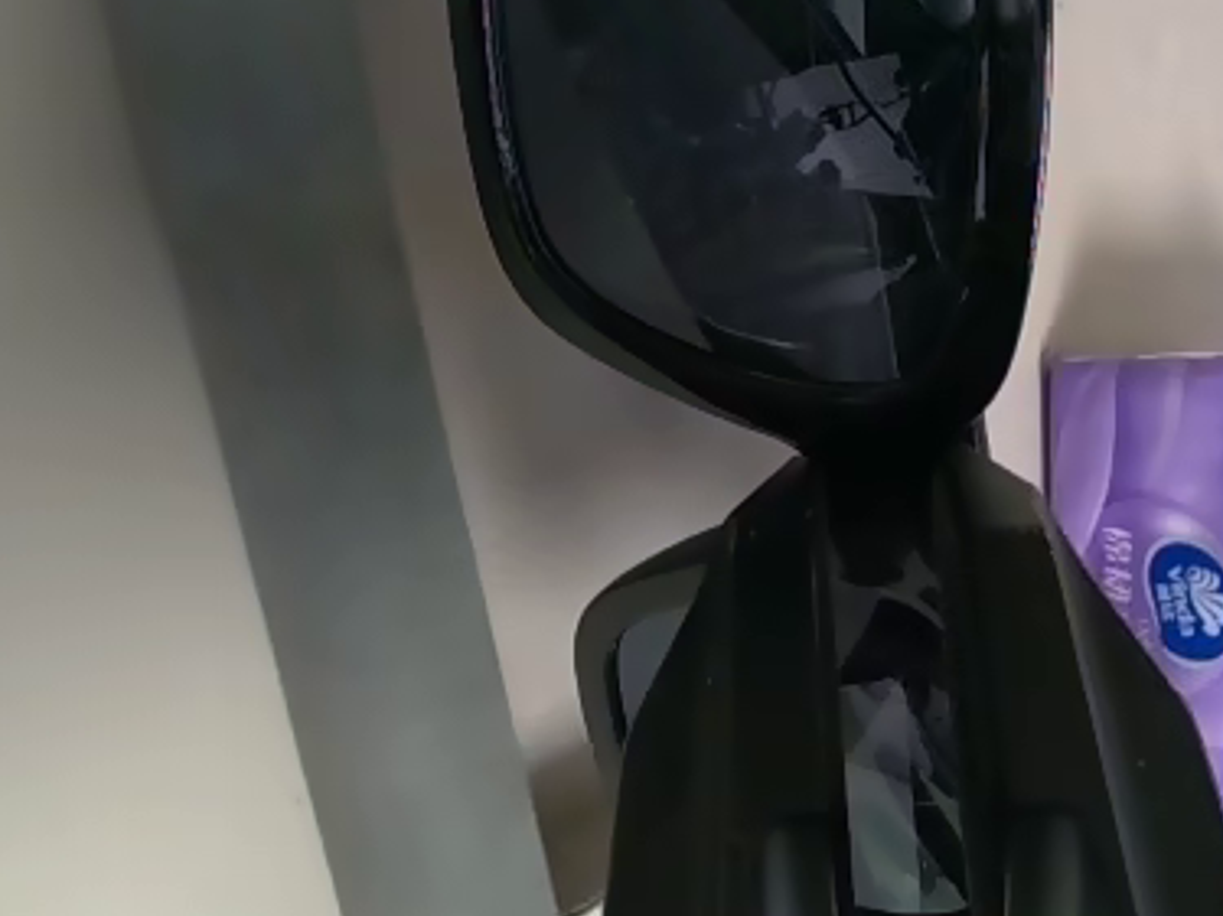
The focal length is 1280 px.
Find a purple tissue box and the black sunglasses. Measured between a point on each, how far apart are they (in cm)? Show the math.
Purple tissue box: at (1175, 542), depth ≈ 30.6 cm
Black sunglasses: at (754, 70), depth ≈ 10.8 cm
Offset in the image plane ≈ 11.2 cm
Depth offset = 30.6 - 10.8 = 19.8 cm
Straight-line distance = √(offset in the image plane² + depth offset²) = √(11.2² + 19.8²) = 22.7 cm
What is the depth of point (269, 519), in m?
0.178
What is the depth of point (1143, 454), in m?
0.311
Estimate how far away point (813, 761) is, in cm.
8.7
